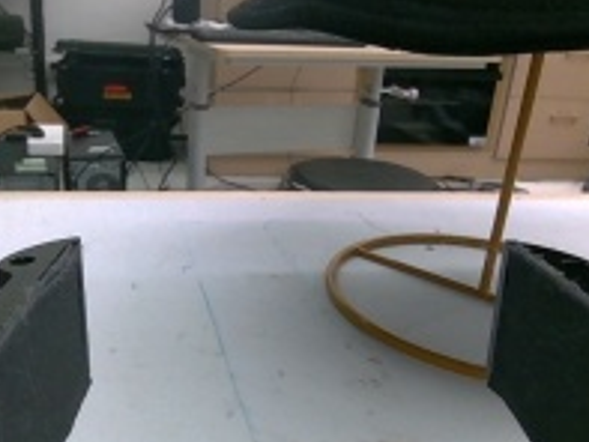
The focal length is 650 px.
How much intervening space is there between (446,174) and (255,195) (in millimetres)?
2681

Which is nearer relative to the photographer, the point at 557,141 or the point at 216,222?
the point at 216,222

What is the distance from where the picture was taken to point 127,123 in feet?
8.951

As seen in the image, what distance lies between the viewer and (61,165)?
4.956 feet

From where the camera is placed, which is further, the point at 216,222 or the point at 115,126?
the point at 115,126

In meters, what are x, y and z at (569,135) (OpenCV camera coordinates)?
(1.219, -0.376, 3.062)

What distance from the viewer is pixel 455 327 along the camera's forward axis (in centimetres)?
30.7

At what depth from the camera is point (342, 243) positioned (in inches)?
15.65

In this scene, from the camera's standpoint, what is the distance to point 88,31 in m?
2.945

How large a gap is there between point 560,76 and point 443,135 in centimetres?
53.6

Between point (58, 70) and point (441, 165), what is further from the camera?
point (441, 165)

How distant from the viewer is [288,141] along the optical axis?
2092 millimetres

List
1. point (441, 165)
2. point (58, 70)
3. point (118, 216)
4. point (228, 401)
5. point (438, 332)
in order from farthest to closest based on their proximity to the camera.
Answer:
point (441, 165) > point (58, 70) > point (118, 216) > point (438, 332) > point (228, 401)

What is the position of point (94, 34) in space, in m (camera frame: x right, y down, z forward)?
(-0.928, -0.862, 2.959)

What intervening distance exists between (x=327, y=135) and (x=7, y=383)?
2.108 metres

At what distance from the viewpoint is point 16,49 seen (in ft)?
9.059

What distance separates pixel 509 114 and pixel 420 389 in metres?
2.942

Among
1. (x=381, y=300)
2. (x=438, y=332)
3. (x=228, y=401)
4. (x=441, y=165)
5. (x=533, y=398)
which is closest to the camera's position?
(x=533, y=398)

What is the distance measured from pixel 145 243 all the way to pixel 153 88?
93.79 inches

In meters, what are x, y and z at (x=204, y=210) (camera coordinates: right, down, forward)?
(-0.061, -0.007, 0.437)

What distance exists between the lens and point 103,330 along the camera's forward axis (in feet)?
0.906

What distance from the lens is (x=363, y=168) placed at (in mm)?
1447

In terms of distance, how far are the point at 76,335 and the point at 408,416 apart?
6.64 inches
